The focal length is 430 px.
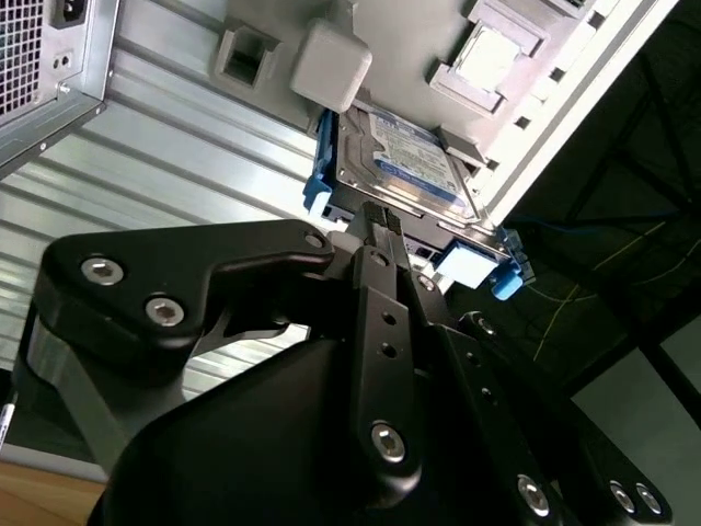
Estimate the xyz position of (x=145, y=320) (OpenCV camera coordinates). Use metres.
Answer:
(-0.032, 0.009, 0.068)

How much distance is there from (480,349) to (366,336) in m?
0.031

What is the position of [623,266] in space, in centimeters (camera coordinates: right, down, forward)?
(91.0, 1.9, 142.3)

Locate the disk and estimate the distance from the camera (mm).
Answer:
[412,164], 252 mm

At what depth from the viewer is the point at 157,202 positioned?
37.7 centimetres

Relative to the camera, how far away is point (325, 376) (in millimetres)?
82

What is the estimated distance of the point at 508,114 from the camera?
0.325 m

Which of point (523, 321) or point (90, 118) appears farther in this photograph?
point (523, 321)

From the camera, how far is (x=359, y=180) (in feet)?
0.674

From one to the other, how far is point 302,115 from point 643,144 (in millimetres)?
1205

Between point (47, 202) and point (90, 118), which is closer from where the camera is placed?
point (90, 118)

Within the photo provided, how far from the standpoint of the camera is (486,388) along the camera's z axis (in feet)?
0.285

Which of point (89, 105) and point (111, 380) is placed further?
point (89, 105)

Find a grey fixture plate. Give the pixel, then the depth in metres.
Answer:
(328, 66), 0.177 metres

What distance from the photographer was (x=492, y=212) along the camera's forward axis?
384 millimetres

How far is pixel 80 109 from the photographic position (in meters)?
0.295

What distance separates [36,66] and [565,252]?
1.445m

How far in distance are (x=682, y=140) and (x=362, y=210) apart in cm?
141.2

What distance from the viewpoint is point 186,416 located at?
62 millimetres
